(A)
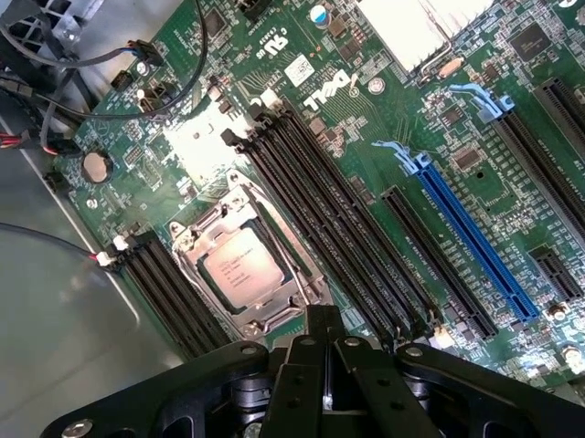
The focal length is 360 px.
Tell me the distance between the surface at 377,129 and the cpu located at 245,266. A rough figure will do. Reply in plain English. 108 millimeters or so.
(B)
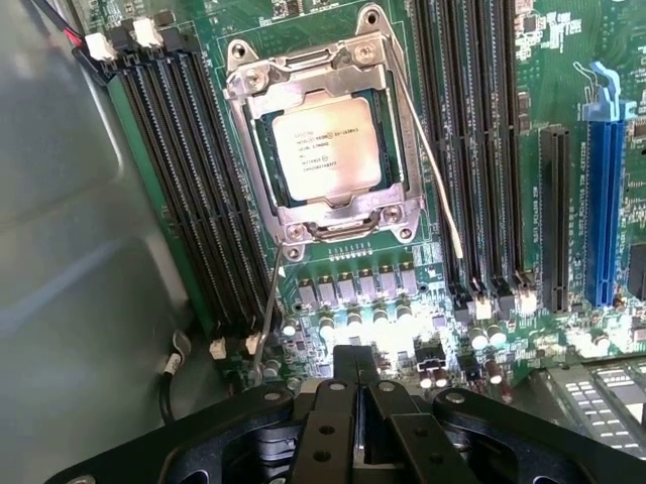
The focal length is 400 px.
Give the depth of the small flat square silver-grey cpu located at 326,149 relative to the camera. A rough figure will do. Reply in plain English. It's about 172 millimeters away.
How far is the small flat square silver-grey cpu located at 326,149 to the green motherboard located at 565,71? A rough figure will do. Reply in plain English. Looks like 103 millimeters.
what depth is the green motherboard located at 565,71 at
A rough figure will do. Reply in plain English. About 161 millimeters.
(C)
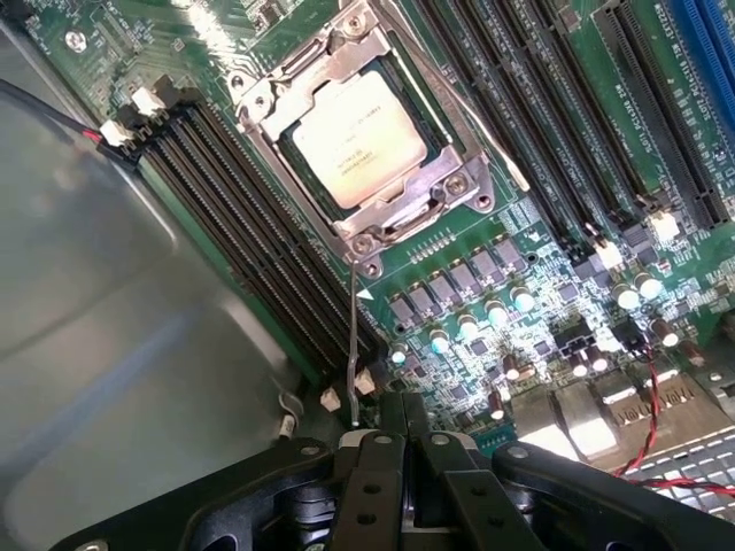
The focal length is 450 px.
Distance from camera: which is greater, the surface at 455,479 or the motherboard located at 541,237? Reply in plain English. I'd go with the motherboard located at 541,237.
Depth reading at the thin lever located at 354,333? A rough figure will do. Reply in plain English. Somewhere near 207 millimeters.
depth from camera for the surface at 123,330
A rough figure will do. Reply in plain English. 158 millimeters, roughly.
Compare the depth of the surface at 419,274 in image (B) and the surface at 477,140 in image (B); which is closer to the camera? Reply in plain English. The surface at 477,140 in image (B) is closer.
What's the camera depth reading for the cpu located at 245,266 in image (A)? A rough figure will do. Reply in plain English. 216 millimeters, roughly.
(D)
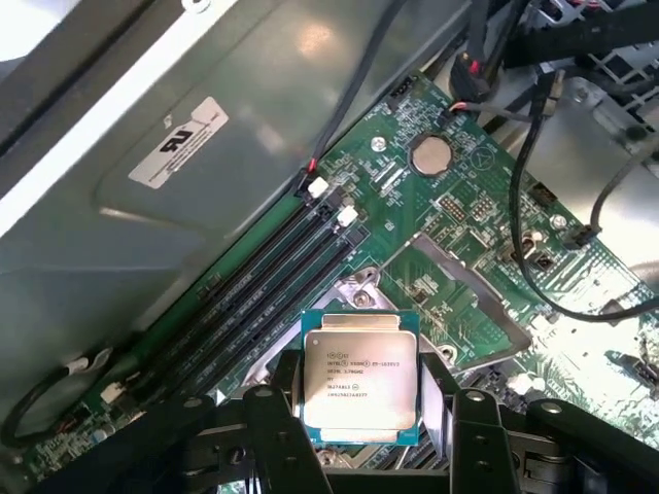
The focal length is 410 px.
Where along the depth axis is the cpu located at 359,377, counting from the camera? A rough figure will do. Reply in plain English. Somewhere near 138 millimeters.
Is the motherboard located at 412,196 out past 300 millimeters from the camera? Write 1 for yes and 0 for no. 0
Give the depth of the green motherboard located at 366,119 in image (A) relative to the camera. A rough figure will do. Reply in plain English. About 185 millimeters.
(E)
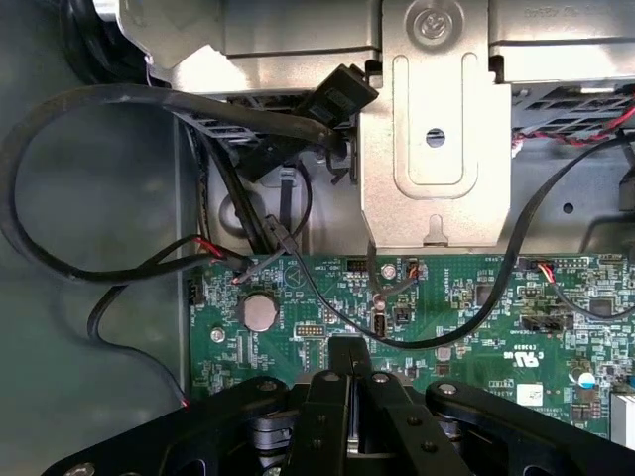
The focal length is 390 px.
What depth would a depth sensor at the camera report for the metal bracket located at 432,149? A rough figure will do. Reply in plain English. Around 126 millimeters.
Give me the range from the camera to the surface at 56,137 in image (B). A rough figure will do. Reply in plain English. 145 millimeters or so.
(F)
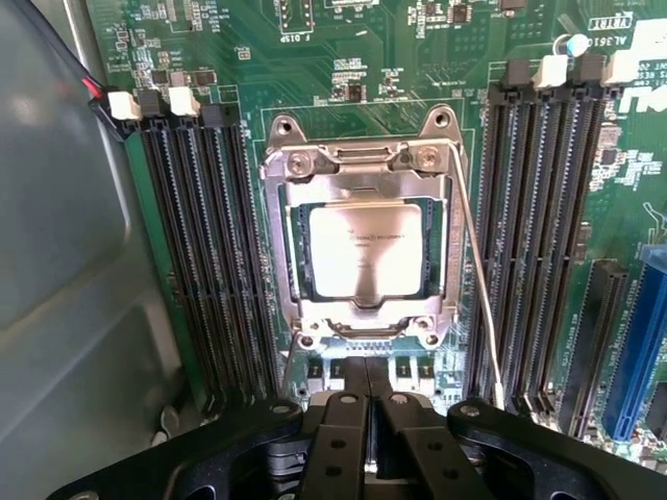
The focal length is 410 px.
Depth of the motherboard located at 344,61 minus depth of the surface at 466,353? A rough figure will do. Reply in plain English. About -47 millimeters.
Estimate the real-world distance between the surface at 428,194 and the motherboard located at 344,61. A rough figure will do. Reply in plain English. They're about 54 millimeters apart.
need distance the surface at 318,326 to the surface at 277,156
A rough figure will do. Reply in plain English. About 74 millimeters apart.
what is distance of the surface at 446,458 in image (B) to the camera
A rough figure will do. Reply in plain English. 73 millimeters from the camera.
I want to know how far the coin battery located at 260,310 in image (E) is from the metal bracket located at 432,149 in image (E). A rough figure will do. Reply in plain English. 128 millimeters
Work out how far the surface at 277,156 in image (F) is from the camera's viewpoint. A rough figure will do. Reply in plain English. Somewhere near 151 millimeters.
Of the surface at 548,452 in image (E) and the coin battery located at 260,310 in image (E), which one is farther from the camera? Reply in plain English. The coin battery located at 260,310 in image (E) sits farther back.
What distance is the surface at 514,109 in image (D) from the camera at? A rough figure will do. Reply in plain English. About 228 millimeters from the camera.
